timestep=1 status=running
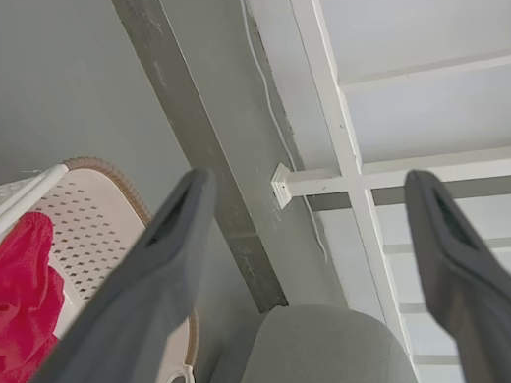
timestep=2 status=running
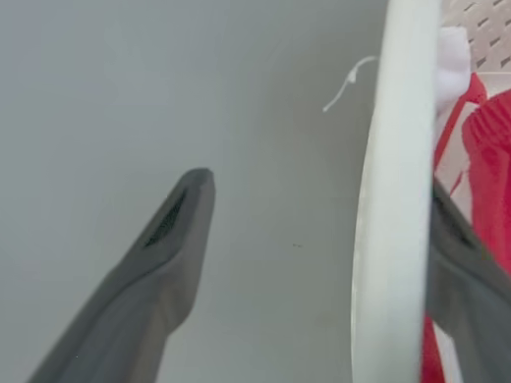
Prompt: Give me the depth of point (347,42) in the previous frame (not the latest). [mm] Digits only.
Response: 1024

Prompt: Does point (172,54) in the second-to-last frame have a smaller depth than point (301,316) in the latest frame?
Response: no

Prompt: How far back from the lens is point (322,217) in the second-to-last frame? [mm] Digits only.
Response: 1251

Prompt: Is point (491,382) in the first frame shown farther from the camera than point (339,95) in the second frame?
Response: no

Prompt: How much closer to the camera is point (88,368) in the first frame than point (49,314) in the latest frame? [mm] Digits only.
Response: 207

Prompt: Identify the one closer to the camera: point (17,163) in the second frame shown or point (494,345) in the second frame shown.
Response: point (494,345) in the second frame shown

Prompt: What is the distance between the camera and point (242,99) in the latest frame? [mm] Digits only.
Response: 283

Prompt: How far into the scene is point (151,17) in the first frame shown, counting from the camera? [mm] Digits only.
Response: 703

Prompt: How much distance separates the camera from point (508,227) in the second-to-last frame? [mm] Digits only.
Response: 1083

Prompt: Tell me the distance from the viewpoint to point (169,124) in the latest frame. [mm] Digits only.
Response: 282

